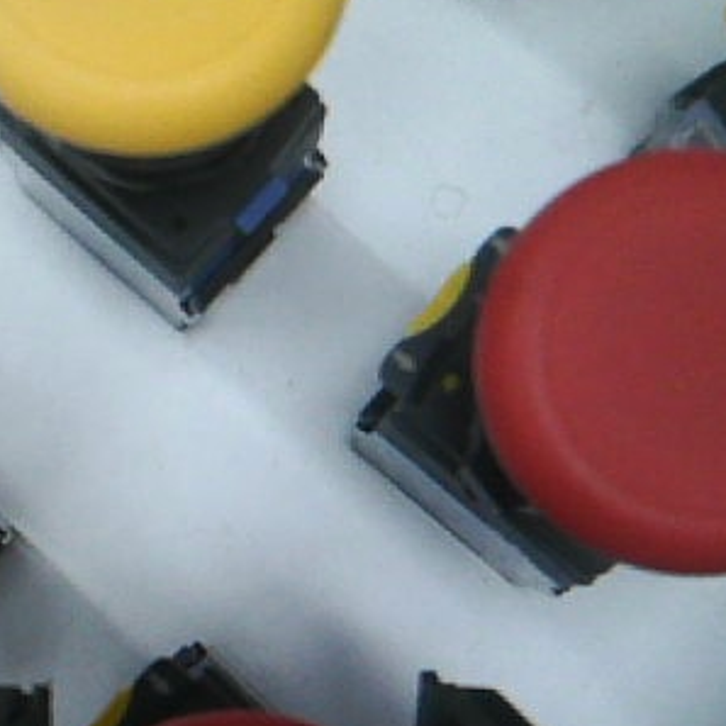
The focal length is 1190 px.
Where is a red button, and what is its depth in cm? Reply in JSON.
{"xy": [695, 327], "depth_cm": 10.5}
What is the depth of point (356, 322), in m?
0.181
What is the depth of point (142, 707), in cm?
13.7
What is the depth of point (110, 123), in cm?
10.7
